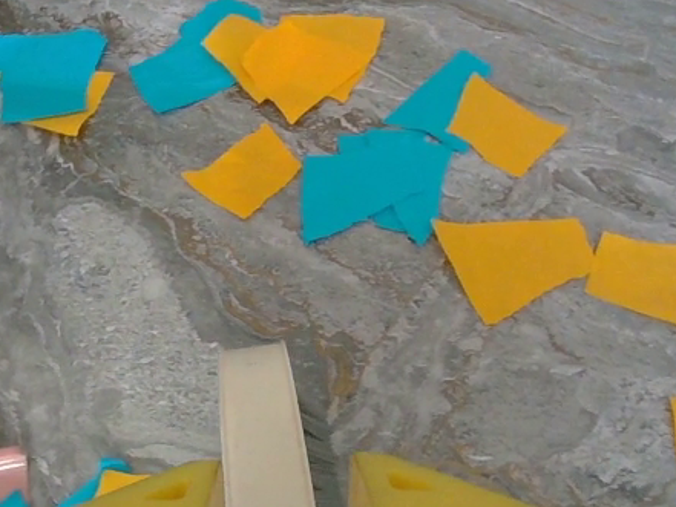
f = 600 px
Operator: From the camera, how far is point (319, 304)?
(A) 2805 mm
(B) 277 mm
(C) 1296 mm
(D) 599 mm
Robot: B
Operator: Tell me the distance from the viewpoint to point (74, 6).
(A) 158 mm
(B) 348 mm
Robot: B
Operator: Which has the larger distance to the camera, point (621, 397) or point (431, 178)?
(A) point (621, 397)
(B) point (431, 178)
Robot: B
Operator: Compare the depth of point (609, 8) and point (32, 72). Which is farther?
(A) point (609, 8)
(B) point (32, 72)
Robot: A
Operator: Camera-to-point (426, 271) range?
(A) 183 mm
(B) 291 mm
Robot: B
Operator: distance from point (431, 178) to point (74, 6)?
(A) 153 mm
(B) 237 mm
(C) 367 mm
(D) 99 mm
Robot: B
